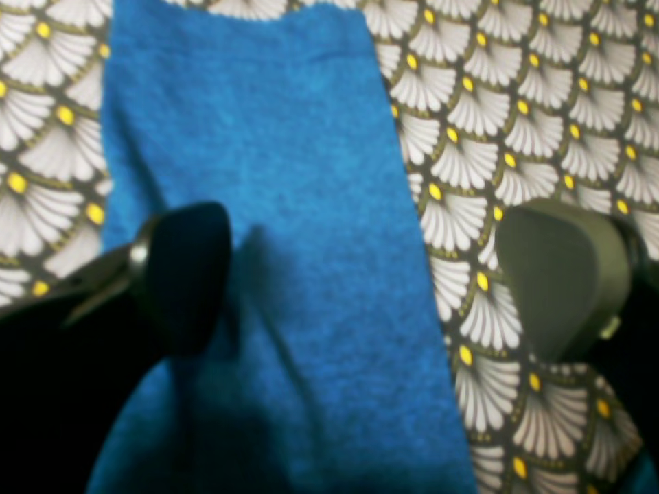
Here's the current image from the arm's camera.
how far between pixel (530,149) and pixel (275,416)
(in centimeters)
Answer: 14 centimeters
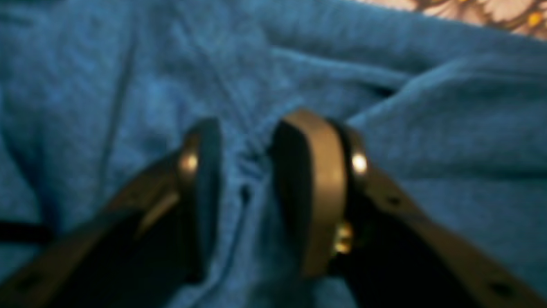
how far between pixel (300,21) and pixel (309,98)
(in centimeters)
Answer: 3 centimeters
